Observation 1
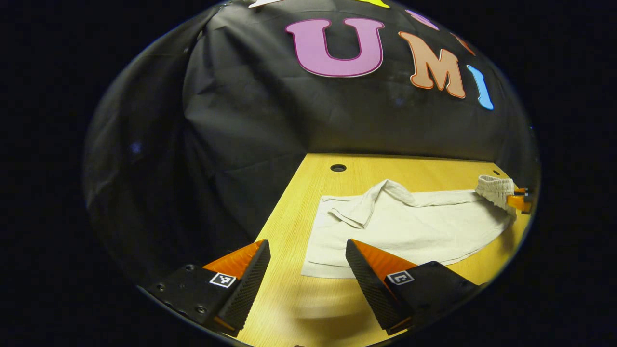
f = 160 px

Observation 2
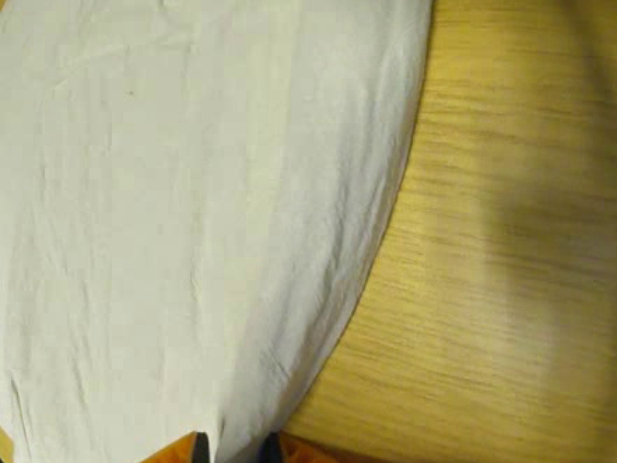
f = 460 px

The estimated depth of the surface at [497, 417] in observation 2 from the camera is ninety-six millimetres.
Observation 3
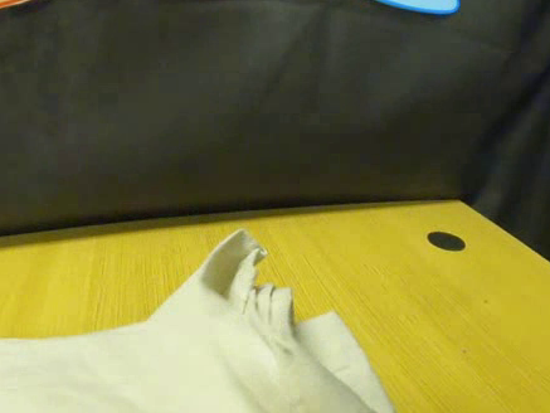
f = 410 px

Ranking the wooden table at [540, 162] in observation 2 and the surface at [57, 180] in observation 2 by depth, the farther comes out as the surface at [57, 180] in observation 2.
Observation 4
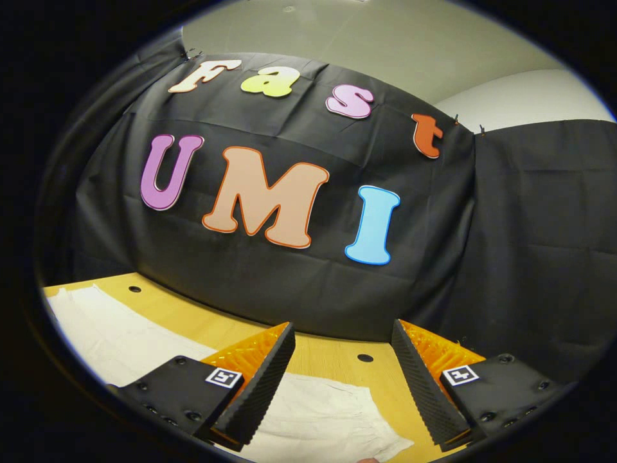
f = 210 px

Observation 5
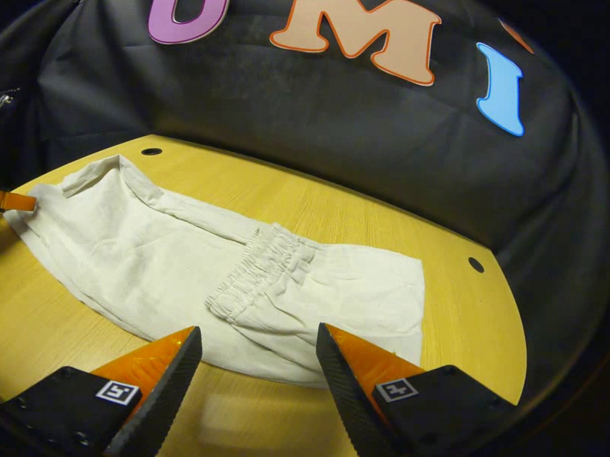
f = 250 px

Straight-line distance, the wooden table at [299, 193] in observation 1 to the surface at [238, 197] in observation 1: three hundred eighty-eight millimetres.
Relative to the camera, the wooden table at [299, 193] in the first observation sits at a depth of three hundred eighty-four millimetres.
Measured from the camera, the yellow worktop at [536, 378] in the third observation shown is two hundred sixty-two millimetres away.
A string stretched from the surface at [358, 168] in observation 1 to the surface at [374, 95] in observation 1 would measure two hundred eighty-four millimetres.
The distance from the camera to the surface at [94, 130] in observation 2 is one hundred eighty-three millimetres.
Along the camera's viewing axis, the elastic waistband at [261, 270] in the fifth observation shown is two hundred twenty-nine millimetres out.
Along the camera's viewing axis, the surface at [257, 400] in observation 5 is one hundred fifty-four millimetres out.
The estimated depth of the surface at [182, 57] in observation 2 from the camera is one hundred fifty-five millimetres.
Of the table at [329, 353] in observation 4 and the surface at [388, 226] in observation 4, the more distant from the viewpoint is the surface at [388, 226] in observation 4.
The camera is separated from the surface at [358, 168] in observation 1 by four hundred ninety millimetres.
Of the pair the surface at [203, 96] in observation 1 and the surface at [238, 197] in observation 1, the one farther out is the surface at [238, 197] in observation 1.
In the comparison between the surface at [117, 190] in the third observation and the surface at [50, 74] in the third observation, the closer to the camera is the surface at [50, 74] in the third observation.
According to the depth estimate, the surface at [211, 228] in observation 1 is five hundred forty millimetres from the camera.
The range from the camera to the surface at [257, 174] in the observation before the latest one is six hundred ten millimetres.
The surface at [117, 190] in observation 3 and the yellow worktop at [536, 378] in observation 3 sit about four hundred eighty-eight millimetres from each other.
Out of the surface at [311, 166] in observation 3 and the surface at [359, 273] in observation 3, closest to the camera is the surface at [359, 273] in observation 3.
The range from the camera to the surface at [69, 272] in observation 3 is three hundred ninety millimetres.
